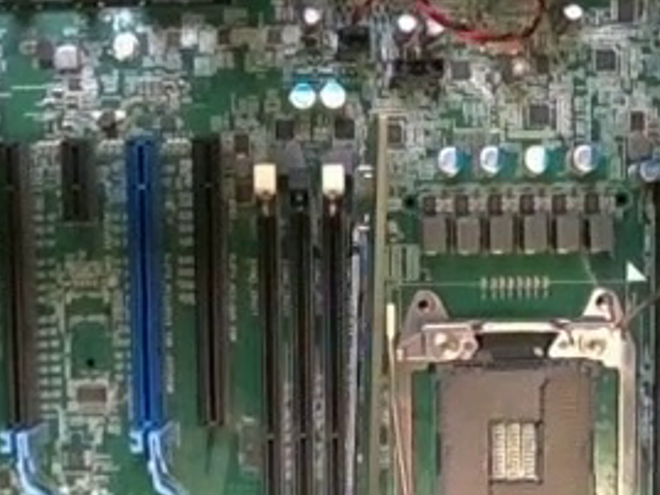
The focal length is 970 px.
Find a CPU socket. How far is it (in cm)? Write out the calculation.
Pixel: (515, 454)
Endpoints: (434, 440), (633, 429)
Span in the image = √((633 − 434)² + (440 − 429)²) = 199 px
Physical span ≈ 6.3 cm
Distance = focal length × physical span / span in the image = 970 × 6.3 / 199 = 30.7 cm
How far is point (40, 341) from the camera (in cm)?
30.9
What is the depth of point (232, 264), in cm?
30.6
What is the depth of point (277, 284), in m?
0.304
